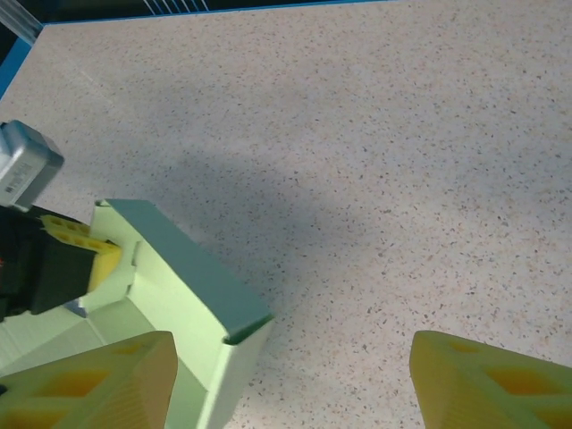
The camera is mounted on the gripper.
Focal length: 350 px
farther item, the point at <112, 387> vs the point at <520, 216>: point at <520, 216>
3D distance between the point at <445, 306> and the point at <550, 113> (cm): 21
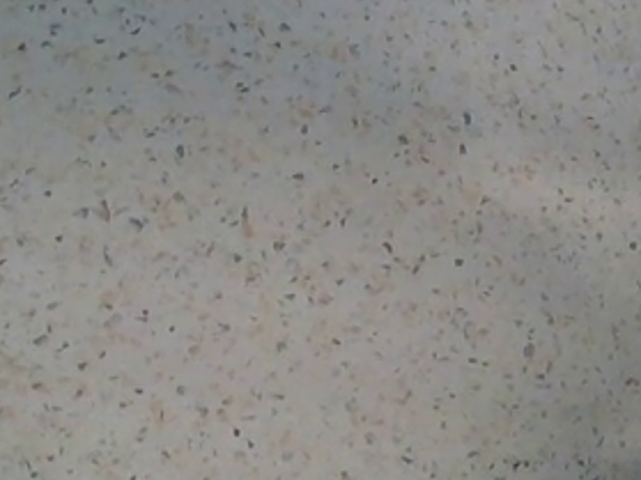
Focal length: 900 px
3D distance between the point at <481, 331> and the point at <547, 405> (cm): 4
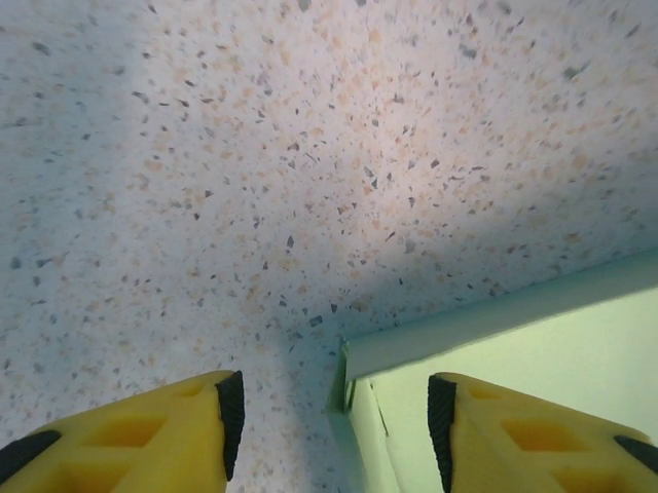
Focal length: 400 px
3D distance between the point at <432, 197> and the point at <447, 298> (cm): 3
